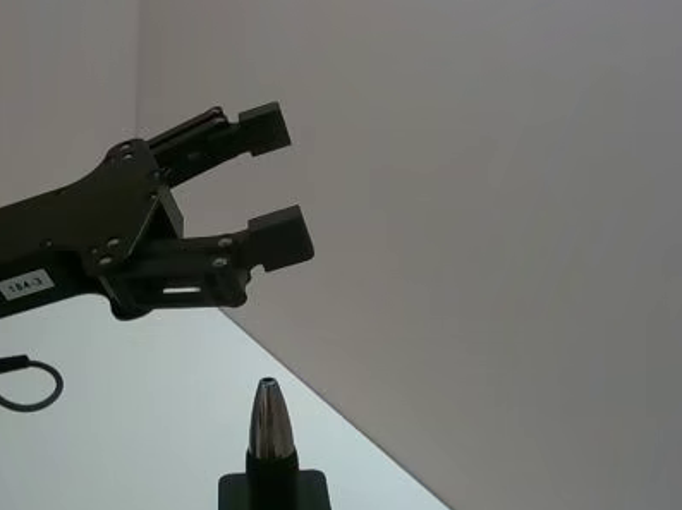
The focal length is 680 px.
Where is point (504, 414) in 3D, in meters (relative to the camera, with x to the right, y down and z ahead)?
(0.114, 0.114, 0.492)

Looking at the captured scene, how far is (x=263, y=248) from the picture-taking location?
0.23 m

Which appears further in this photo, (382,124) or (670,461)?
(382,124)

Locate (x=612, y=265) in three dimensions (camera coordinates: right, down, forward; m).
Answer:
(0.156, 0.007, 0.416)

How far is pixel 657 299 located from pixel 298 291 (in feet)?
1.19

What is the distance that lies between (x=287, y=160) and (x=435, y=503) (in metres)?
0.34

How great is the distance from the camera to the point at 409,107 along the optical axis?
530 mm

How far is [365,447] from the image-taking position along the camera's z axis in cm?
60.0

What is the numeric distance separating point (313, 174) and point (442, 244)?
0.17 m

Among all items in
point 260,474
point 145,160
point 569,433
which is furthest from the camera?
point 569,433

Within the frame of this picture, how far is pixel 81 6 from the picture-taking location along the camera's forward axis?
86.3cm

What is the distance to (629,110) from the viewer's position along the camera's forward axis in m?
0.40

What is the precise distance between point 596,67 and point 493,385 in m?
0.22

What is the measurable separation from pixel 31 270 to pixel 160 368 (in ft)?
1.47

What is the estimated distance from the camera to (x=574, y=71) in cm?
42.0

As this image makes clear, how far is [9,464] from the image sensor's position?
51.5cm

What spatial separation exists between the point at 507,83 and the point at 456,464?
28.5 cm

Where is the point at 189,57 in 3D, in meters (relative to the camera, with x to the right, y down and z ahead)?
(-0.187, -0.243, 0.829)

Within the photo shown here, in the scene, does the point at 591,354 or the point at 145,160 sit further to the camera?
the point at 591,354

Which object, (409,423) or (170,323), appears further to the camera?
(170,323)

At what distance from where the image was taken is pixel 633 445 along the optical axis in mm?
420

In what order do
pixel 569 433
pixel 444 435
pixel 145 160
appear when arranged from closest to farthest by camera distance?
pixel 145 160 → pixel 569 433 → pixel 444 435

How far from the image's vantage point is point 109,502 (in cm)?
50.0
